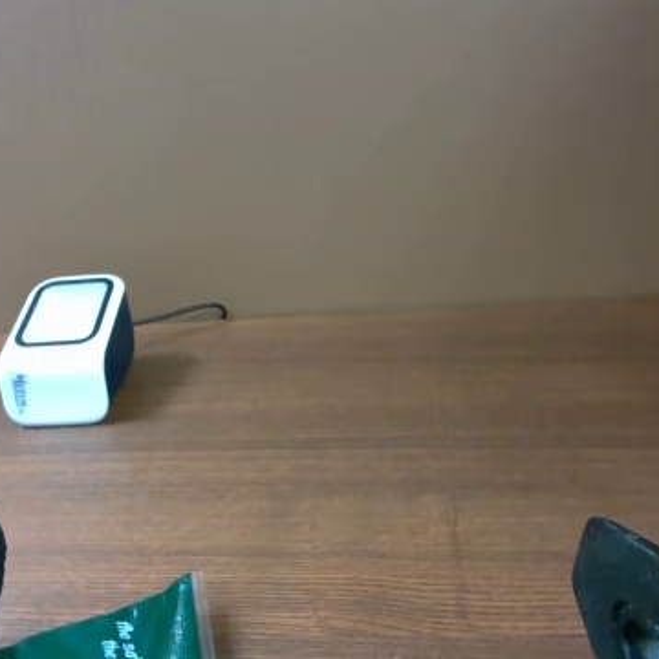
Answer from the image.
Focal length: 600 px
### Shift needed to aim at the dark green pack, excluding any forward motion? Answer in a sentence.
You'd go 6.1 cm left and 17.0 cm down.

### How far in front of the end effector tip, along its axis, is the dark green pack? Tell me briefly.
11.8 cm ahead.

